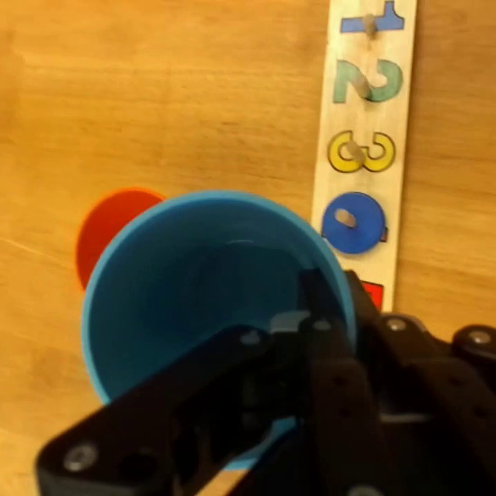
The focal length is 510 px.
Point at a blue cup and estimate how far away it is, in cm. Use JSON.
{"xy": [198, 266], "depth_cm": 20.3}
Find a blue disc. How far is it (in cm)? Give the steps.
Location: (355, 240)
Endpoints: (322, 223), (385, 223)
Size in pixels = 385 - 322 = 63 px
Actual size ~ 3.8 cm
Depth = focal length * actual size / size in pixels = 510 * 3.8 / 63 = 30.8 cm
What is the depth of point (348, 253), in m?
0.315
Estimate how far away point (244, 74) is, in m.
0.358
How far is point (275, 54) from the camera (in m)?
0.351
